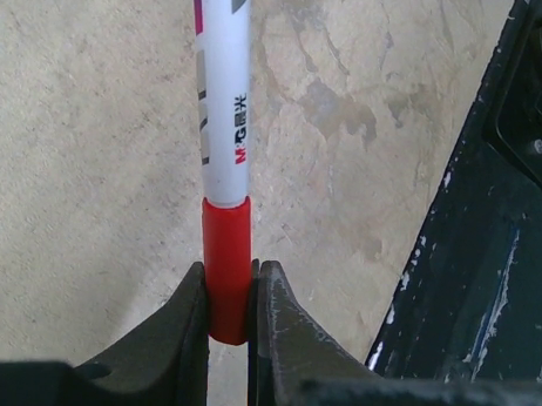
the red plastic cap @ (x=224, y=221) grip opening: 1 cm
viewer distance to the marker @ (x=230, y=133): 10 cm
